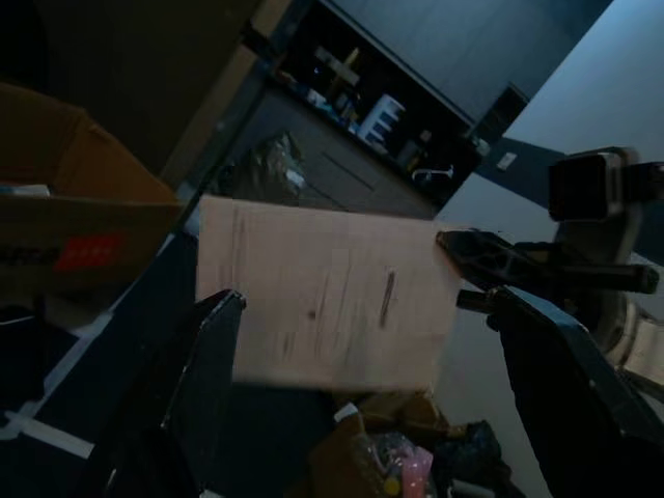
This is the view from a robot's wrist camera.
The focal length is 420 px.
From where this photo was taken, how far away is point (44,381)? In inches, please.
Roughly 34.0in.

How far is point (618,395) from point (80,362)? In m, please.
approx 1.100m

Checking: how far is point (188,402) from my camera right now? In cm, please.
The camera is 7.4cm from point (188,402).

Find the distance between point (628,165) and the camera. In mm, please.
225mm or so.

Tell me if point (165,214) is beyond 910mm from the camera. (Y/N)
N.

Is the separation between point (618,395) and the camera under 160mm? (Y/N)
Y.

